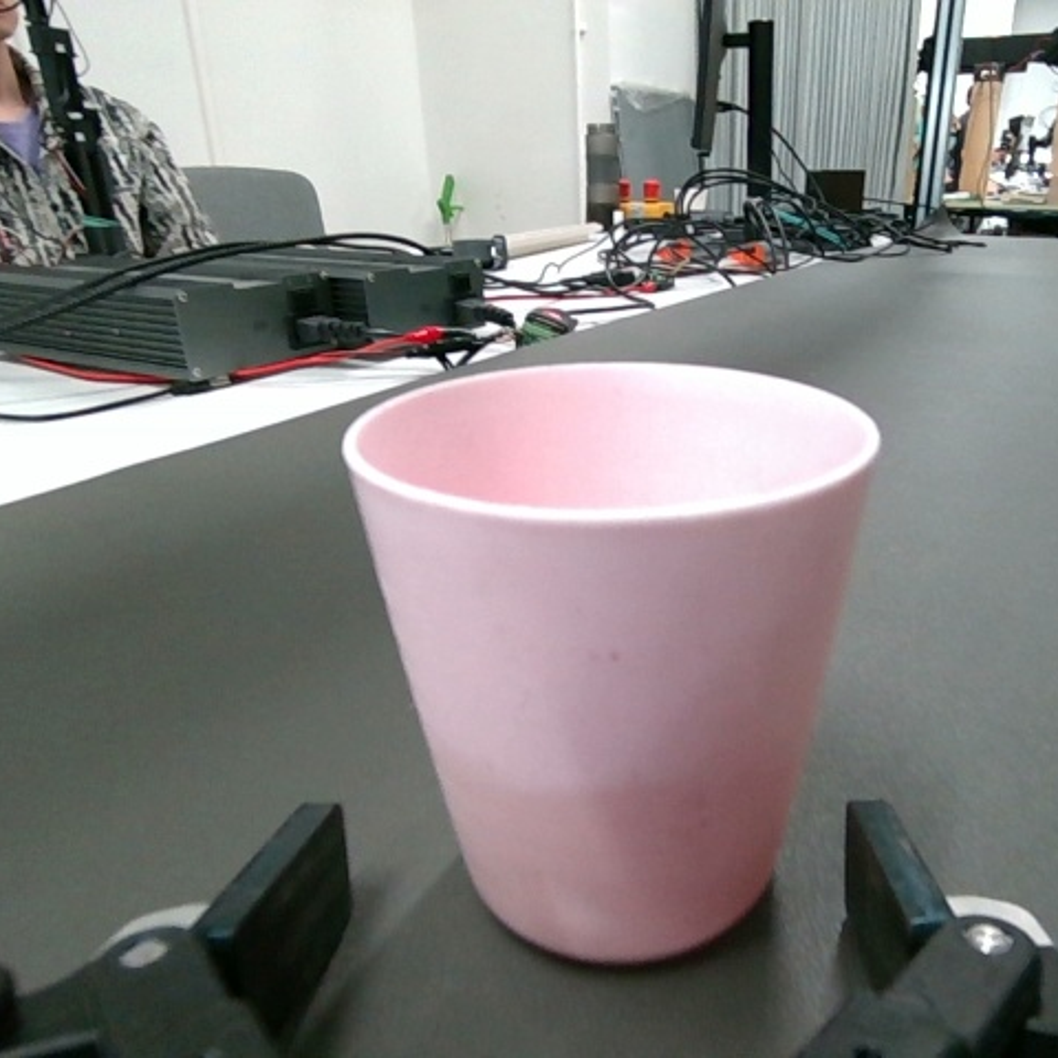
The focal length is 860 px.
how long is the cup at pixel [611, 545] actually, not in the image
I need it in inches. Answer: Estimated 3.8 inches.
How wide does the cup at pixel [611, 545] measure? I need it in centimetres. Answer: Close to 6.3 centimetres.
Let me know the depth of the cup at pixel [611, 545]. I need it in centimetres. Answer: I'd estimate 9.5 centimetres.
